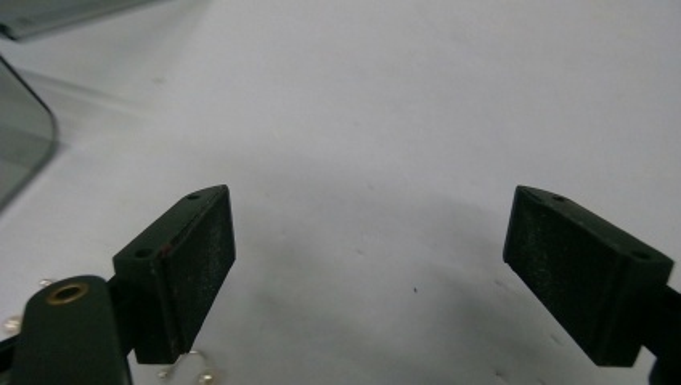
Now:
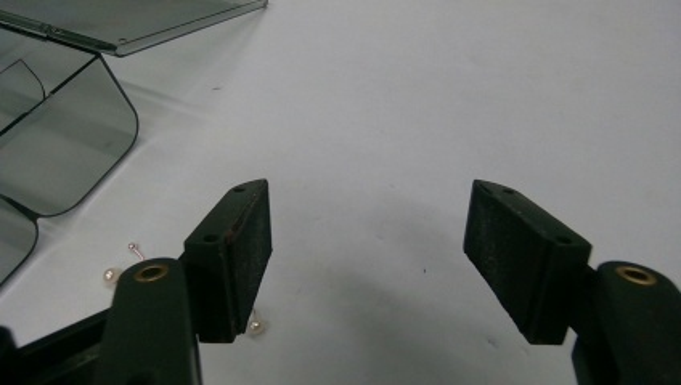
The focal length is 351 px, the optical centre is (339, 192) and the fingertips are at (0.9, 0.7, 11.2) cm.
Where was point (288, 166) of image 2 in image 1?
[246, 170]
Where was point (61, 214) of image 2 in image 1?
out of view
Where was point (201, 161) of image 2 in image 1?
[139, 169]
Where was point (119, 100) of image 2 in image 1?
[25, 96]
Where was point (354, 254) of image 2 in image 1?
[329, 274]
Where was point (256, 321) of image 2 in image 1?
[208, 372]
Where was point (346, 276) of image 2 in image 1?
[320, 304]
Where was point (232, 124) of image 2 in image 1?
[178, 122]
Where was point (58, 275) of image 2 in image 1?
out of view
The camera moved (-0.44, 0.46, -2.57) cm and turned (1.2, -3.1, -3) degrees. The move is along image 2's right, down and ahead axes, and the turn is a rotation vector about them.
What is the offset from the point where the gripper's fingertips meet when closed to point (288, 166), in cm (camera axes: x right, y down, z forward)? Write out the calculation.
Same point in image 1: (246, 170)
Lens distortion: small
Corrected for the turn = (246, 170) rotated by (-1.2, 3.1, 3) degrees = (267, 173)
Disparity in x = 267 − 288 = -21 px
Pixels from centre = 267 − 339 = -72 px
Depth = (focal length × move right − pixels from centre × move ahead) / disparity = (351 × (-0.44) − (-72) × (-2.57)) / (-21) = (-154.44 − 185.04) / (-21) = -339.48 / (-21) = 16.2 cm
Right of the camera = (x − centre x) × depth / focal length = (288 − 339) × 16.2 / 351 = -2.4 cm
Down from the camera = (y − centre y) × depth / focal length = (166 − 192) × 16.2 / 351 = -1.2 cm
From the fingertips = (right, down, depth) − fingertips = (-2.4, -1.2, 16.2) − (0.9, 0.7, 11.2) = (-3.3, -1.9, 5.0) cm
Would closing now pinch that exact spot? no
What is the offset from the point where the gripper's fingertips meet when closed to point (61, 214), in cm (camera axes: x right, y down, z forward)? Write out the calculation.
Same point in image 1: out of view, so can't triangulate
Estimated depth ≈ 14.8 cm
Right of the camera ≈ -11.9 cm
Down from the camera ≈ 0.9 cm
From the fingertips = (right, down, depth) − fingertips = (-11.9, 0.9, 14.8) − (0.9, 0.7, 11.2) = (-12.8, 0.2, 3.6) cm
Would closing now pinch that exact spot? no
